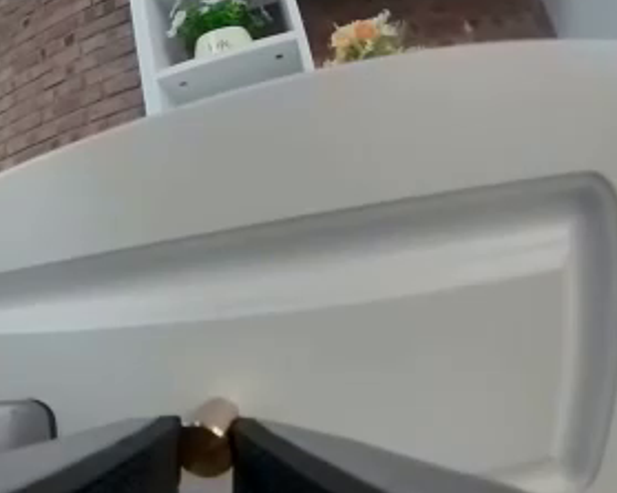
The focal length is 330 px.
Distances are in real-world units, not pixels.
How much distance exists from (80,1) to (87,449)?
4.289ft

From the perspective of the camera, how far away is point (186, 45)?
577 mm

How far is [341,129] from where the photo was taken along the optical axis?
0.11 metres

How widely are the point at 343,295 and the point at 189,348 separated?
5.5cm

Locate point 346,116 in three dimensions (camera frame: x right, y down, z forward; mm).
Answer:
(13, -42, 107)

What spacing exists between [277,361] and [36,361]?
9.6cm

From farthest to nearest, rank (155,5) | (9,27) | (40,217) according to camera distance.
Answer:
(9,27), (155,5), (40,217)

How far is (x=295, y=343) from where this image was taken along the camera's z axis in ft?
0.36

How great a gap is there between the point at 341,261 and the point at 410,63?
0.235ft

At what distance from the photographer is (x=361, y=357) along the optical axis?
111mm

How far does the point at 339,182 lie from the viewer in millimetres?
107

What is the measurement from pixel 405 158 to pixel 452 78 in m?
0.03

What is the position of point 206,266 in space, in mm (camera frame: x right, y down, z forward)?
(-33, 7, 107)

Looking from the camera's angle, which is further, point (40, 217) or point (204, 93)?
point (204, 93)

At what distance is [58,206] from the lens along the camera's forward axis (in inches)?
3.86

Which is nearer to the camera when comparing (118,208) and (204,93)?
(118,208)

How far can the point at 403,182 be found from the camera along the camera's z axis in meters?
0.11

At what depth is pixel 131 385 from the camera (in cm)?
10.3

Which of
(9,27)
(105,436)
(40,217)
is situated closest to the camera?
(105,436)

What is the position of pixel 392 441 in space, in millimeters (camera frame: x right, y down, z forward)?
(32, 67, 111)

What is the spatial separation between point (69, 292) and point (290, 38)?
1.797 feet

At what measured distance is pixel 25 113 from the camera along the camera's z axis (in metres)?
0.80
